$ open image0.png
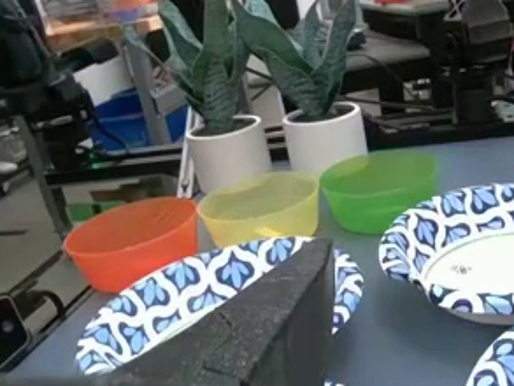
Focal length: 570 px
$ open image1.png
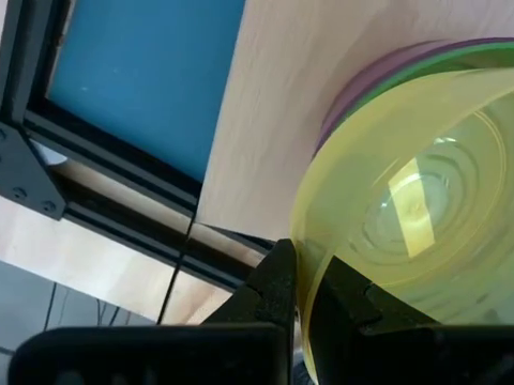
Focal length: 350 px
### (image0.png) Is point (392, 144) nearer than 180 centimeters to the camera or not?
Yes

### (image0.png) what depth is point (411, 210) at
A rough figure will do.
46 centimeters

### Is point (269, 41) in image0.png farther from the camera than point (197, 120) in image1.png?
Yes

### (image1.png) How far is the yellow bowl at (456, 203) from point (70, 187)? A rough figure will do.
24 centimeters

